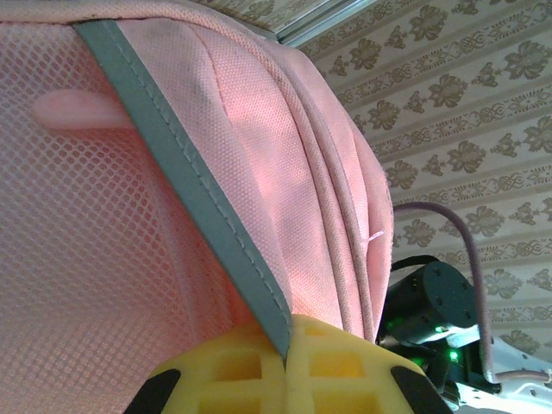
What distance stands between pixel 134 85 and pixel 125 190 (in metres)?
0.028

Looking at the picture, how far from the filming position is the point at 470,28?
63.6 cm

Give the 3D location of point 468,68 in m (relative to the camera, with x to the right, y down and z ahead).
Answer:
(0.372, -0.273, 0.653)

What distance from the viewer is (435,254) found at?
76.5 cm

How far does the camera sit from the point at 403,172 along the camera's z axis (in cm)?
76.0

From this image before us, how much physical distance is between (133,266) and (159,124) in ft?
0.131

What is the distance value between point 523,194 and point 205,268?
754 mm

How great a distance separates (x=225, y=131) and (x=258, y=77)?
0.111ft

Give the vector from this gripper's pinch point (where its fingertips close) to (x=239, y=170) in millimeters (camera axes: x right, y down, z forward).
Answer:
(-13, -45, 5)

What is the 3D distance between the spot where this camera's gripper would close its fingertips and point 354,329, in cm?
5.6

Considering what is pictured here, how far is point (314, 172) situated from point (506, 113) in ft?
2.225

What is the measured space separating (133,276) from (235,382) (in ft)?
0.156

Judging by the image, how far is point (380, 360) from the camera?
0.066 metres

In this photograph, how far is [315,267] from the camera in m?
0.125

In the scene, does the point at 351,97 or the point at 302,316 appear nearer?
the point at 302,316

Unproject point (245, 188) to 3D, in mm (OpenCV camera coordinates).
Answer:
(-10, -6, 99)

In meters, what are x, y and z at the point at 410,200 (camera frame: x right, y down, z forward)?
(0.300, -0.016, 0.766)

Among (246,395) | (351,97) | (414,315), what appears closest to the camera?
(246,395)

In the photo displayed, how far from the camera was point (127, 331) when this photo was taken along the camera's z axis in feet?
0.301

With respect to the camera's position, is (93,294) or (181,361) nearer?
(181,361)

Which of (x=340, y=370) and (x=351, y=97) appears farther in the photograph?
(x=351, y=97)

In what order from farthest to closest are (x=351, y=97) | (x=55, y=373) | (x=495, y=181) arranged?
(x=351, y=97) → (x=495, y=181) → (x=55, y=373)

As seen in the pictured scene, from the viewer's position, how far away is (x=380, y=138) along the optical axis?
76.9 centimetres

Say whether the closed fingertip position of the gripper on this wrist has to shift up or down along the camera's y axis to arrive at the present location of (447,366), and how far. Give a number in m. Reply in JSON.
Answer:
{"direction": "down", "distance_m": 0.110}

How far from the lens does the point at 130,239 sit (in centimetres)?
9.2

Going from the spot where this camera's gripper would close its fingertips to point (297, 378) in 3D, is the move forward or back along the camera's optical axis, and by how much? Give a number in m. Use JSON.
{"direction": "back", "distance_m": 0.033}

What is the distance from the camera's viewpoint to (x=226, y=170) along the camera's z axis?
97 millimetres
